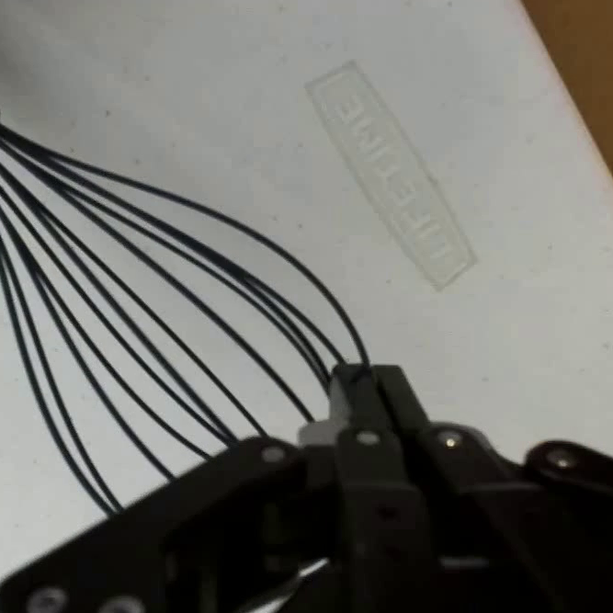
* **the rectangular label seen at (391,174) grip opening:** 2 cm.
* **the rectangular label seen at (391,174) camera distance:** 21 cm.
